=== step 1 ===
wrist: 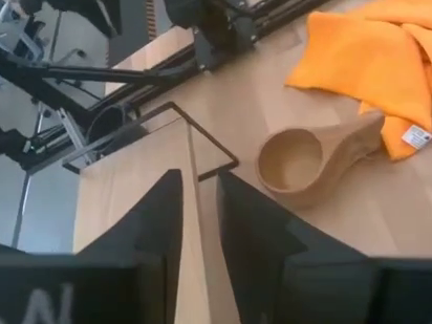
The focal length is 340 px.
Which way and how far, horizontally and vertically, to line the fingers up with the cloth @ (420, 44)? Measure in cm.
Right: 29.8 cm, up: 1.7 cm
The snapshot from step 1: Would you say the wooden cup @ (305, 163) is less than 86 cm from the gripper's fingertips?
Yes
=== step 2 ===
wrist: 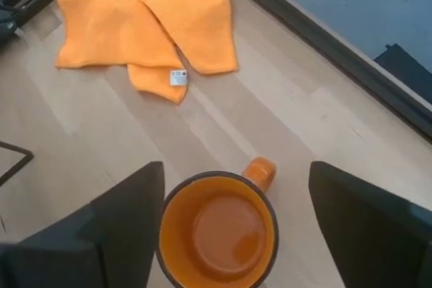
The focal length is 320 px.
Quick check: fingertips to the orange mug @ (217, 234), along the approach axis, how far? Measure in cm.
19.9 cm
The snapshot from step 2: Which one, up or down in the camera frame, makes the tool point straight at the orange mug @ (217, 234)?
Down
